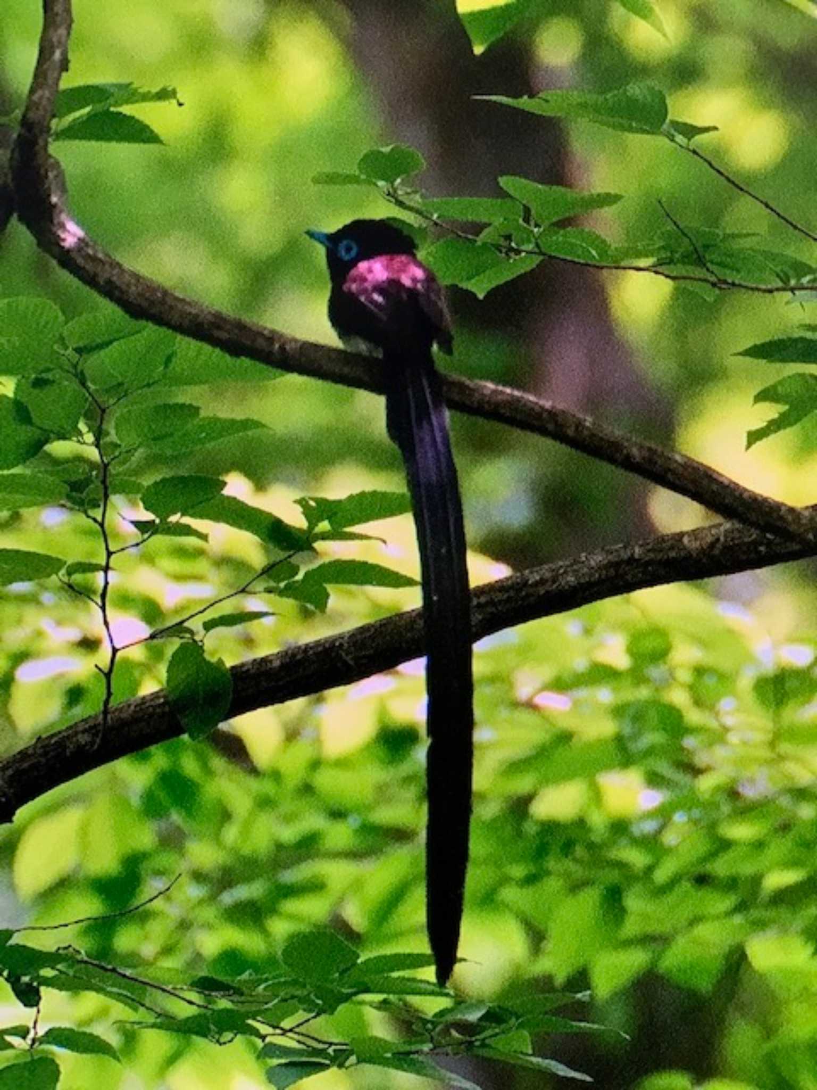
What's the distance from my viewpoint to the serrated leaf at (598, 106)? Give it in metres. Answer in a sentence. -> In camera coordinates, the serrated leaf at (598, 106) has a depth of 0.957 meters.
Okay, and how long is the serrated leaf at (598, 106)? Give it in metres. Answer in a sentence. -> Measured end to end, the serrated leaf at (598, 106) is approximately 0.084 meters.
